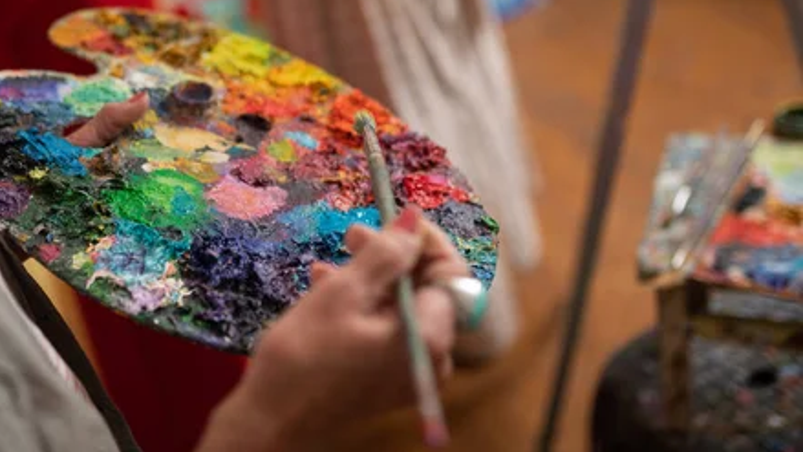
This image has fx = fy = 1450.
The distance between the camera and the oval wooden palette seen at (196, 172) comes out to 1.06 metres.
Seen from the camera, pixel (728, 215) lies further off than pixel (103, 46) by about 0.30 metres.
The range offset of pixel (758, 187) beyond the paintbrush seen at (405, 290) is 0.66 metres.
As the crow flies, the paintbrush seen at (405, 290) to the oval wooden palette seen at (196, 172) is 0.23 metres.
